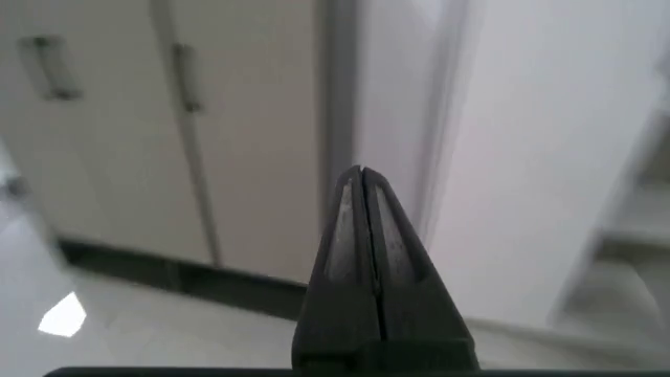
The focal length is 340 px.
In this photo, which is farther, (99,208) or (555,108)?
(99,208)

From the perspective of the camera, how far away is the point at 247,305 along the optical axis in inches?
34.30

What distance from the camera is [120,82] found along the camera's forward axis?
23.73 inches

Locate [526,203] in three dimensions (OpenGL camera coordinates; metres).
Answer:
(0.312, -0.015, -0.548)

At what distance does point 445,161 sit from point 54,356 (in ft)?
3.173

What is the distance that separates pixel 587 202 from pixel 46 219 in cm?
119.0

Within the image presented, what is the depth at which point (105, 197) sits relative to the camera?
773 millimetres

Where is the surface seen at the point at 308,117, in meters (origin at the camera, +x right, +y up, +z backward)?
(-0.042, 0.126, -0.559)

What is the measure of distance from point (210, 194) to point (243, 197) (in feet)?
0.237

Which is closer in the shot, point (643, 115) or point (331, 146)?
point (643, 115)

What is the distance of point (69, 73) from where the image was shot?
618 mm

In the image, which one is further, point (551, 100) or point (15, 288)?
point (15, 288)

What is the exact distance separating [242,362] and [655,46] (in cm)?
89.7

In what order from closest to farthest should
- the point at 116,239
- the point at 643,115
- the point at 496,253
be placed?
the point at 643,115 < the point at 496,253 < the point at 116,239

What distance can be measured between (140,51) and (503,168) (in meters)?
0.619

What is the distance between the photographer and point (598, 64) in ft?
1.407

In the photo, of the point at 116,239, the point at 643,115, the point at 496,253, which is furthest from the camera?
the point at 116,239

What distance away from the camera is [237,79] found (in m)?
0.551

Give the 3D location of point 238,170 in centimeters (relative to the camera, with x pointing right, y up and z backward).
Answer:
(-18.2, 4.6, -64.9)

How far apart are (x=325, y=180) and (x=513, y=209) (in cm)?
32.3

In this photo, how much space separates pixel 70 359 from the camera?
0.782 meters

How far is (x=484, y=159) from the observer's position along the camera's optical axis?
0.527 m

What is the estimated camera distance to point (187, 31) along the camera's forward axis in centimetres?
52.8
